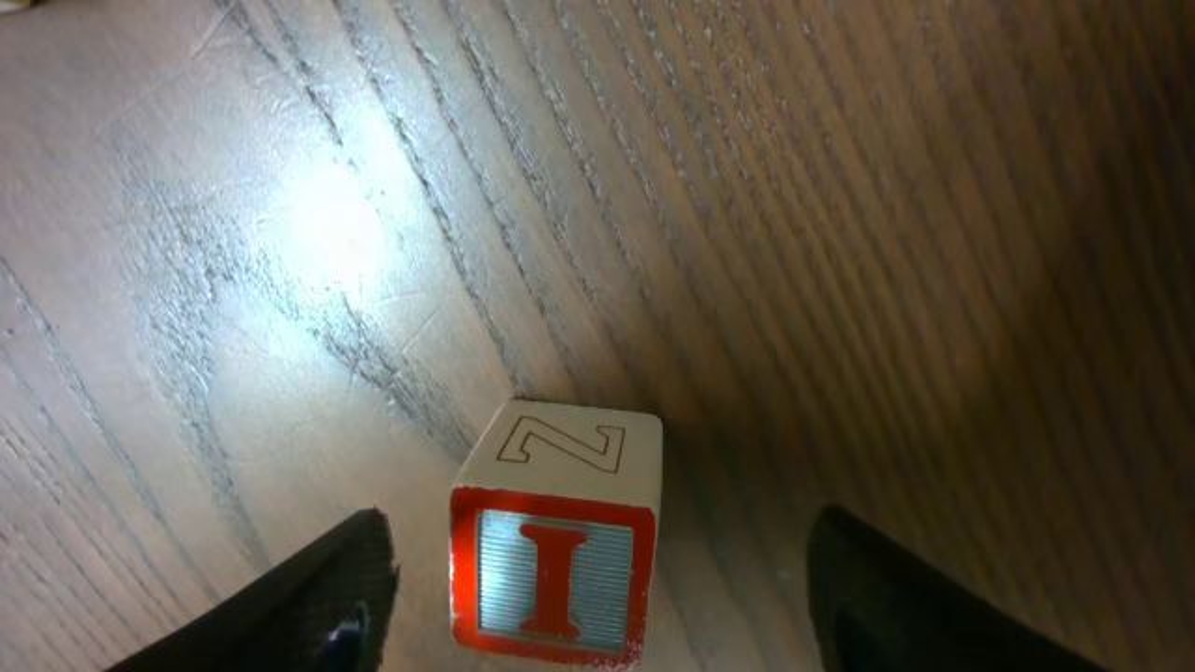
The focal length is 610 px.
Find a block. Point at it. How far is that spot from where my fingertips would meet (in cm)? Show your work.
Where the fingertips would meet: pixel (590, 555), depth ~ 9.5 cm
Block: pixel (562, 473), depth ~ 8.8 cm
Ahead = object depth - fingertip depth = 8.8 - 9.5 = -0.7 cm
Right of the fingertips ~ -0.4 cm
Down from the fingertips ~ -1.5 cm
Straight-line distance = sqrt(ahead**2 + right**2 + down**2) = sqrt((-0.7)**2 + (-0.4)**2 + (-1.5)**2) = 1.7 cm
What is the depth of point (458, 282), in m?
0.107
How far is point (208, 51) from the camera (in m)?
0.100
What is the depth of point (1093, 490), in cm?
10.4
